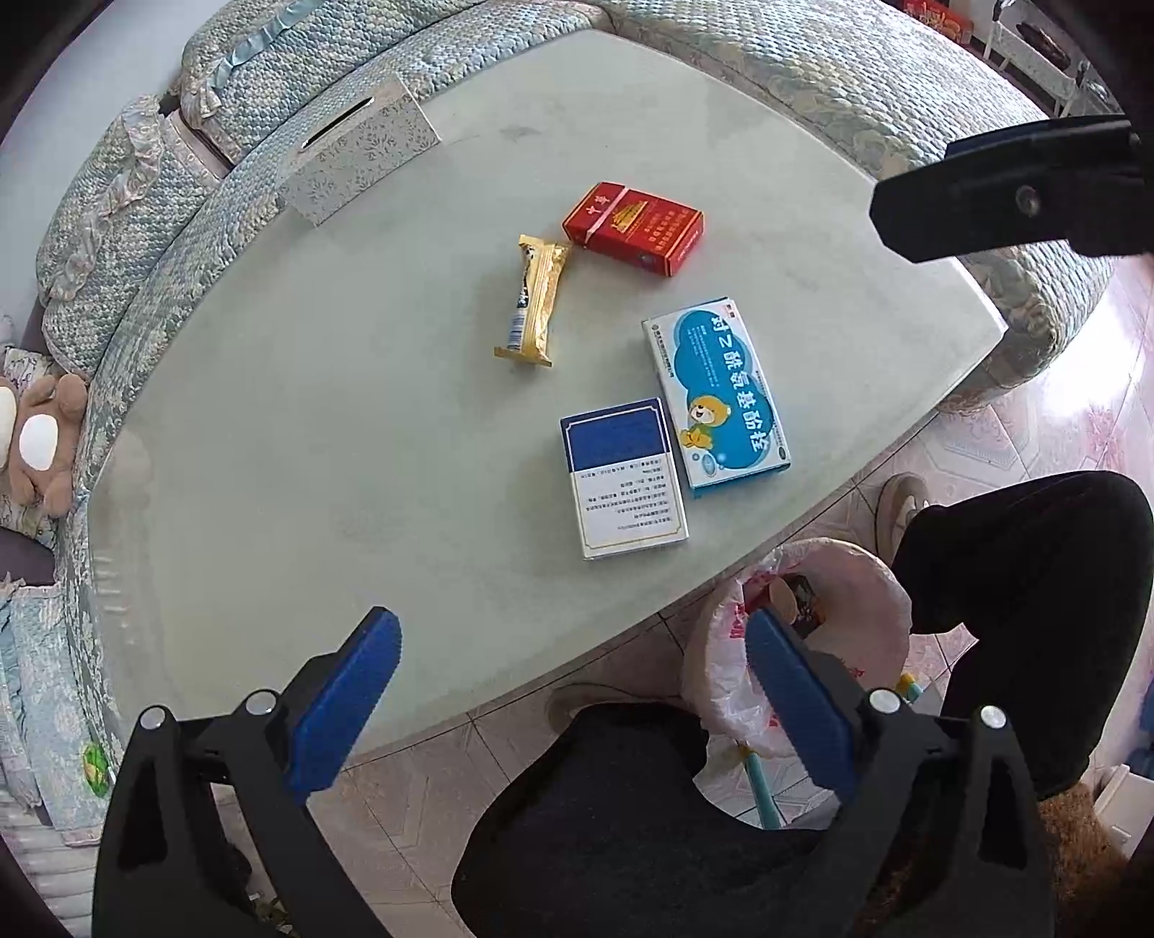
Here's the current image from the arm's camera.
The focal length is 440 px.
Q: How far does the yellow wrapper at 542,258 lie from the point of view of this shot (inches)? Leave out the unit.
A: 11.1
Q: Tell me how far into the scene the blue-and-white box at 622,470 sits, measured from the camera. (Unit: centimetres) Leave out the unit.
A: 24.9
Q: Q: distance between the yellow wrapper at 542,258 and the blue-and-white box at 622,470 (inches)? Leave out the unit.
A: 6.4
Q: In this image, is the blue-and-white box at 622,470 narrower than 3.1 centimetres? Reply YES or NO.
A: NO
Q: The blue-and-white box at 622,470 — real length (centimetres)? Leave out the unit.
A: 8.3
